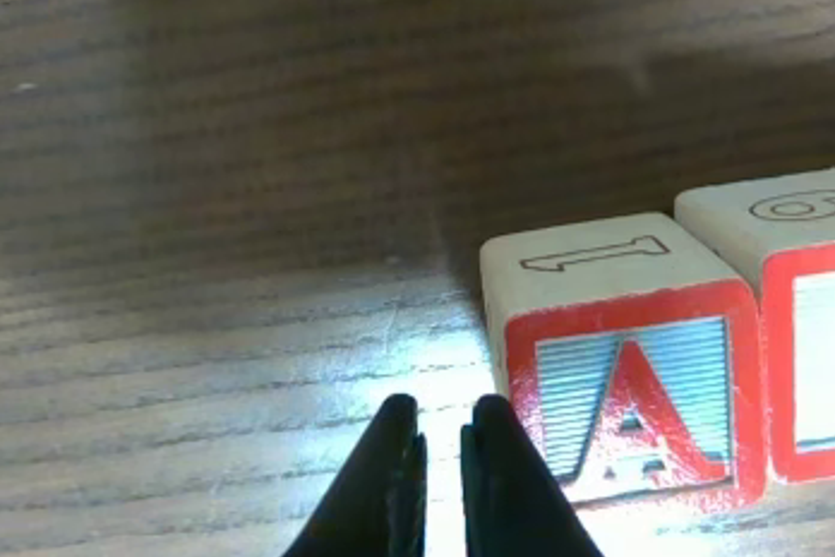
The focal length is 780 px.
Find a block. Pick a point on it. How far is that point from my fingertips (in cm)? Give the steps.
Where the fingertips would meet: at (429, 440), depth: about 9.5 cm
Block: at (620, 310), depth: about 8.9 cm
Ahead = object depth - fingertip depth = 8.9 - 9.5 = -0.6 cm
Right of the fingertips: about 2.2 cm
Down from the fingertips: about -1.7 cm
Straight-line distance = sqrt(ahead^2 + right^2 + down^2) = sqrt((-0.6)^2 + 2.2^2 + (-1.7)^2) = 2.8 cm
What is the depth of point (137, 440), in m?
0.122
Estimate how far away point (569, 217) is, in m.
0.118
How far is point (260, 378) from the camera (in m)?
0.121
